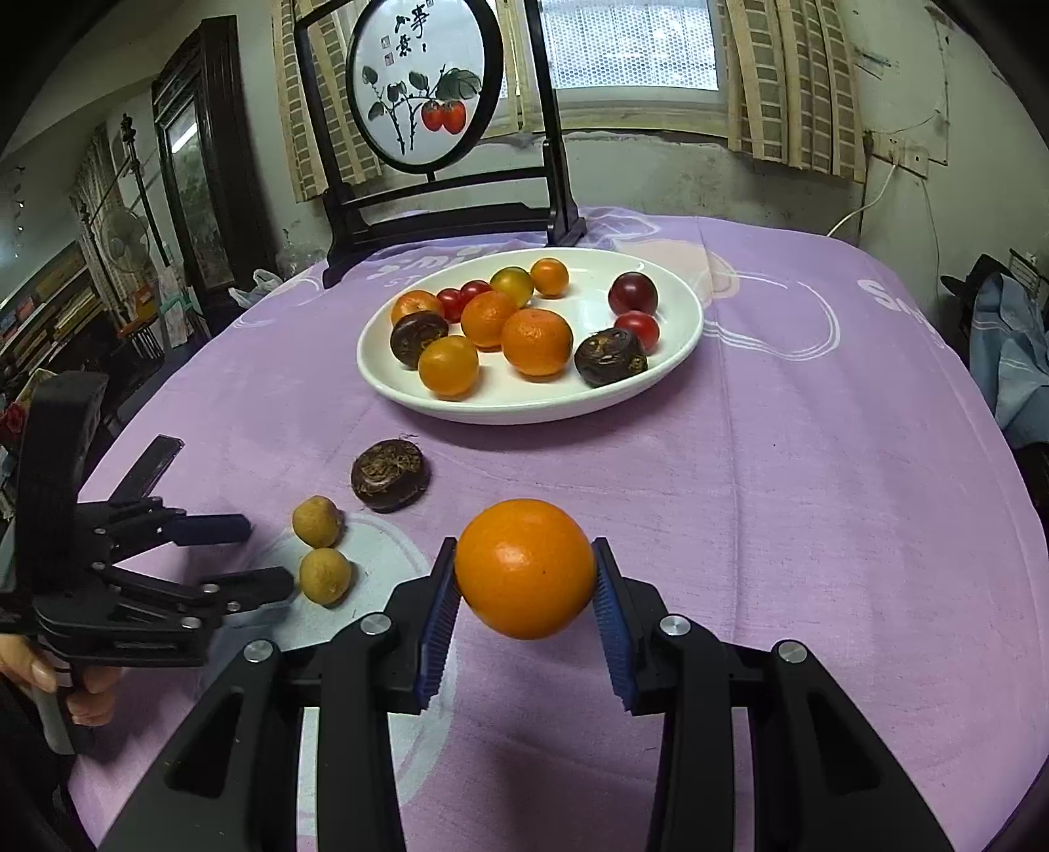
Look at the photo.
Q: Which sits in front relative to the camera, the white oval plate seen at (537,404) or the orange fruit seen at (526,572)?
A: I'd say the orange fruit.
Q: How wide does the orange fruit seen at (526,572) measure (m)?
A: Approximately 0.036m.
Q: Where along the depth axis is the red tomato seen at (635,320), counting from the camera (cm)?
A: 25.0cm.
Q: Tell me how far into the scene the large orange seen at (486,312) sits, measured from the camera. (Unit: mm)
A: The camera is 273mm from the large orange seen at (486,312).
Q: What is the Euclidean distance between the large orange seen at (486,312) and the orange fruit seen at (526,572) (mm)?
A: Somewhere around 220mm.
